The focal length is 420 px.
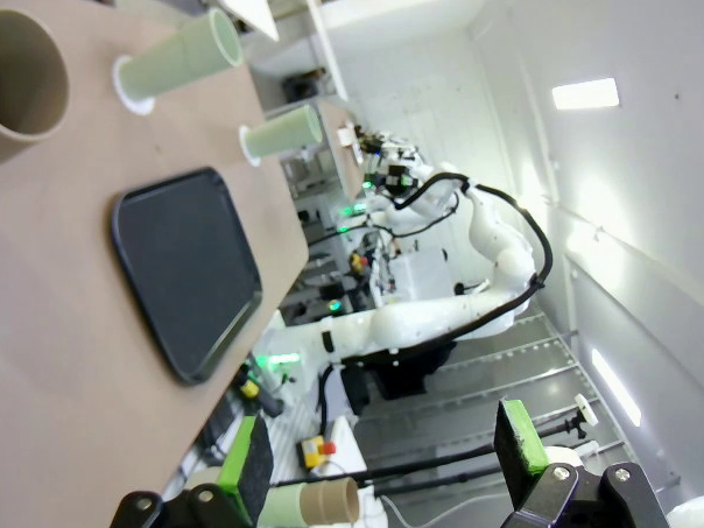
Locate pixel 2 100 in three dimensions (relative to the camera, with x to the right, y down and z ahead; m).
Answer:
(-0.233, -0.110, 0.199)

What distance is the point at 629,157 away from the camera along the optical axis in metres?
2.560

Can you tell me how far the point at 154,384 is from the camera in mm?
442

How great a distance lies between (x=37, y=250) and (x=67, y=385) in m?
0.128

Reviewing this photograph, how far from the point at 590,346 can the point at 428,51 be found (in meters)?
3.867

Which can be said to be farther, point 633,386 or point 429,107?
point 429,107

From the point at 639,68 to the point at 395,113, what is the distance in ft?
10.523

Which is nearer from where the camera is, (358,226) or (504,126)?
(358,226)

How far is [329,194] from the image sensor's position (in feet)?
8.506

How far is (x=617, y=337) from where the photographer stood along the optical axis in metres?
3.307

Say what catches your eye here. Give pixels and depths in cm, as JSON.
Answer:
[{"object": "brown cup", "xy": [15, 78], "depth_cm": 19.2}]

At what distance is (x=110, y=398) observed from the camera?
0.365 meters

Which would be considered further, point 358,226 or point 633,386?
point 633,386

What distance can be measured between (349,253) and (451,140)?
3158 millimetres

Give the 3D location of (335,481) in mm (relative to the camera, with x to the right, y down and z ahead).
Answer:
(-30, 394, 701)

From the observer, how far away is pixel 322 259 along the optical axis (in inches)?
97.55

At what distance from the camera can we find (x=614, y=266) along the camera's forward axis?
3.086m

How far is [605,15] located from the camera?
2.208 m
